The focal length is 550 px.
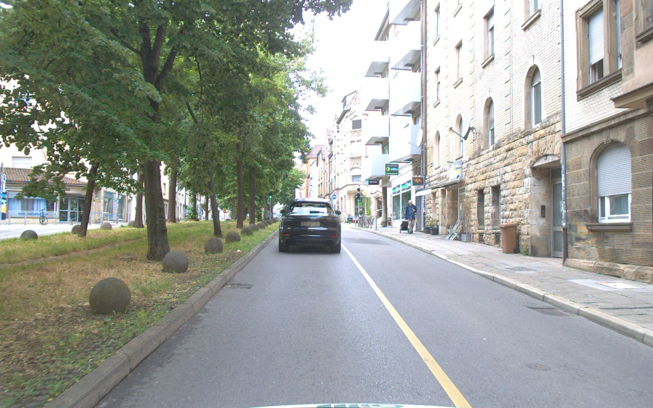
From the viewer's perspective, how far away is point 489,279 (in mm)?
12632

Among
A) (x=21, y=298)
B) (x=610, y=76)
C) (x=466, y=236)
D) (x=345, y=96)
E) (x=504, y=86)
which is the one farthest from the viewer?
(x=345, y=96)

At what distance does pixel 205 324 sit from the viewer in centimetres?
697

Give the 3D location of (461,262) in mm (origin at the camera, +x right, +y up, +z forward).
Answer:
(3722, -1693, 15829)

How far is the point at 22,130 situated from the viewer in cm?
938

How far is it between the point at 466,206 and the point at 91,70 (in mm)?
16653

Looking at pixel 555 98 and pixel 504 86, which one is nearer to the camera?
pixel 555 98

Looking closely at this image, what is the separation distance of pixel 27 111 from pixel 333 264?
7.51m

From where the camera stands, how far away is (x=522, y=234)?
57.4 feet

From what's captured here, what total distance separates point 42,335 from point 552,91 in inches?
557

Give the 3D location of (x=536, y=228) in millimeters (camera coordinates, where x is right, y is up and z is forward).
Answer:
(6272, -808, 16830)

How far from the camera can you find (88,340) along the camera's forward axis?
5447 millimetres

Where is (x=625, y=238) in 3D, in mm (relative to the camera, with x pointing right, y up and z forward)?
(6201, -765, 11582)

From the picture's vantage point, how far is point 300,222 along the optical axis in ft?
53.4

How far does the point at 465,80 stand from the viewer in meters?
24.2

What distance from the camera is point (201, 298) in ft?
26.8

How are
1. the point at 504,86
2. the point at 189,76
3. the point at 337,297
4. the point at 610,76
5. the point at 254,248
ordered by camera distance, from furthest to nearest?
the point at 504,86
the point at 254,248
the point at 189,76
the point at 610,76
the point at 337,297

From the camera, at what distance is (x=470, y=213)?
75.3ft

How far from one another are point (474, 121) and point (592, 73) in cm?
937

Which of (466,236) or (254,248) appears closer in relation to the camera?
(254,248)

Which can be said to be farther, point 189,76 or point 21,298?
point 189,76

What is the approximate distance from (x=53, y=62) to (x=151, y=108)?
6.44ft

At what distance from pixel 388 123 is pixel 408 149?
12.0m
